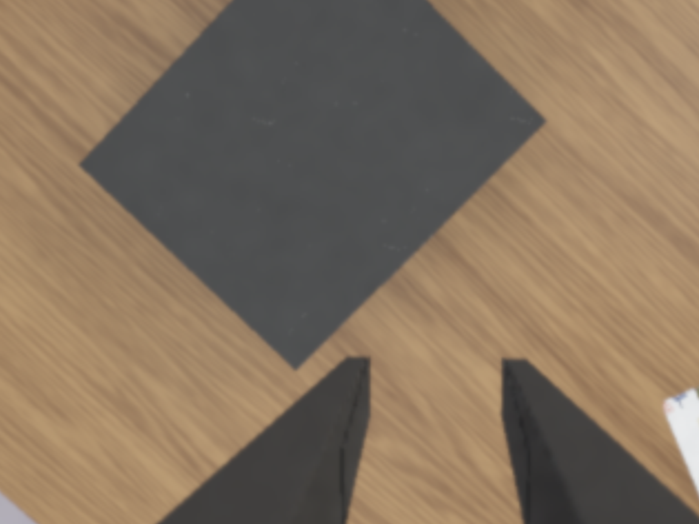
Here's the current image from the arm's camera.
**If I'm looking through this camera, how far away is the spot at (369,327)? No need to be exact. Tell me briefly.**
392 millimeters.

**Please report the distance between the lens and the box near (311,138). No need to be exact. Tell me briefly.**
Maybe 301 millimeters.

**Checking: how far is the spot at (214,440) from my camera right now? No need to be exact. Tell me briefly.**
425 millimeters, roughly.

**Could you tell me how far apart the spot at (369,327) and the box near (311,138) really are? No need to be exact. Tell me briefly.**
~140 millimeters

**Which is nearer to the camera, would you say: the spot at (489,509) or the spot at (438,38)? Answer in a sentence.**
I'd say the spot at (438,38).

